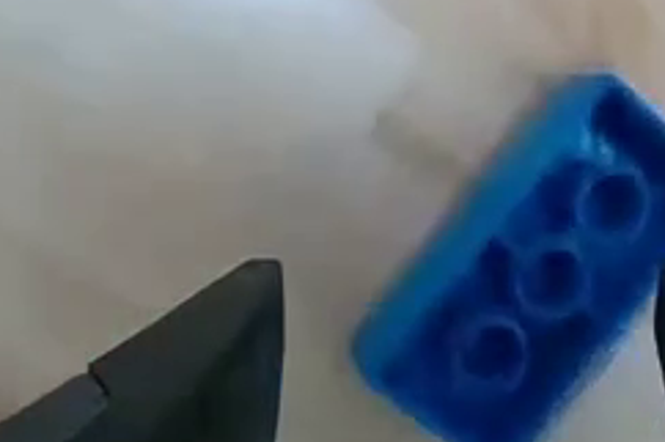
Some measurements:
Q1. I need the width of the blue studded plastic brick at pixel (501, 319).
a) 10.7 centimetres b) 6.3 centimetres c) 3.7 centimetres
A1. c) 3.7 centimetres

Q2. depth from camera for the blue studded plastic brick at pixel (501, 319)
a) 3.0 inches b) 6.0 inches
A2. b) 6.0 inches

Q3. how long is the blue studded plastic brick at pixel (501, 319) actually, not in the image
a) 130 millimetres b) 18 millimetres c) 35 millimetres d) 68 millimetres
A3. d) 68 millimetres

